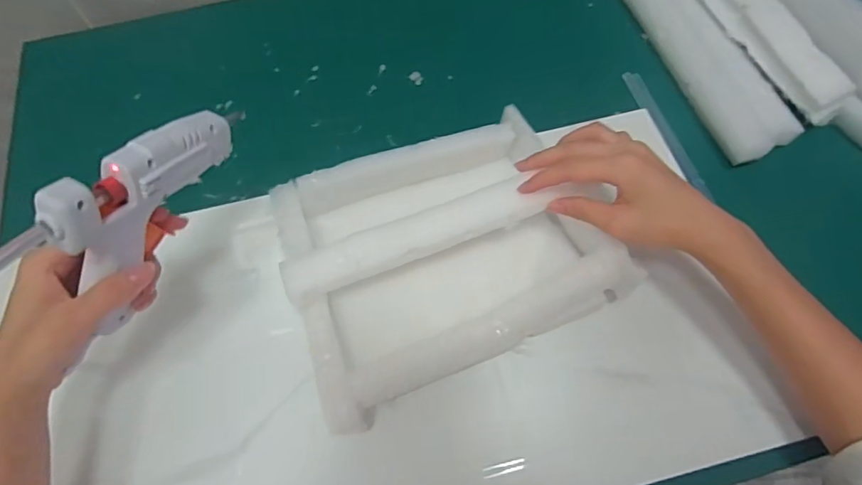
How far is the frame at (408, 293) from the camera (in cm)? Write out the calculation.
Opposite edges: (303, 324), (605, 187)
Actual size ~ 24.3 cm
Apparent size = sqrt((605 - 303)**2 + (324 - 187)**2) = 332 px
Focal length ~ 520 px
Depth = focal length * actual size / apparent size = 520 * 24.3 / 332 = 38.1 cm
